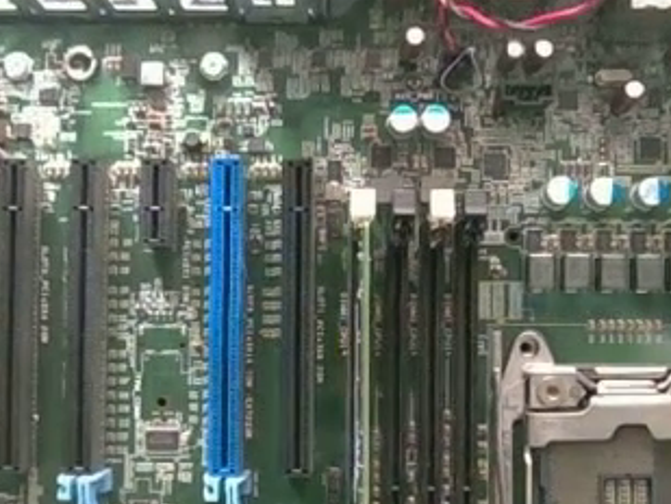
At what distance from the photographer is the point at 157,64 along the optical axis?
0.259 m

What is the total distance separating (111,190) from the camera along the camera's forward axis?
0.842ft

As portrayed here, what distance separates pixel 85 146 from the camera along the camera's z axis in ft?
0.848

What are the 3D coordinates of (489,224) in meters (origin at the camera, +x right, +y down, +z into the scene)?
(0.046, -0.008, 0.256)

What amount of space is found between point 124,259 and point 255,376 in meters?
0.052

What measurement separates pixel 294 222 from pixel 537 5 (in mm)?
97

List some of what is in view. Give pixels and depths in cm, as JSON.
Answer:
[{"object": "ram", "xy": [365, 422], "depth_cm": 24.5}]

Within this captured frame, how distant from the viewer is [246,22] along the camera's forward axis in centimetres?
26.2

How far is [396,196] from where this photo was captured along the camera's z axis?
0.238 m

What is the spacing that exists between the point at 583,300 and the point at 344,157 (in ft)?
0.272

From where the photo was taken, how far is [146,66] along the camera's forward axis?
0.259 m

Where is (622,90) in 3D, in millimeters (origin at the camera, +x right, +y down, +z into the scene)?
(83, -47, 250)

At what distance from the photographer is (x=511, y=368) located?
0.823ft

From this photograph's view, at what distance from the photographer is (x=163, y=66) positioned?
0.851 ft

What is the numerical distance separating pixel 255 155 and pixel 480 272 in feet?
0.249
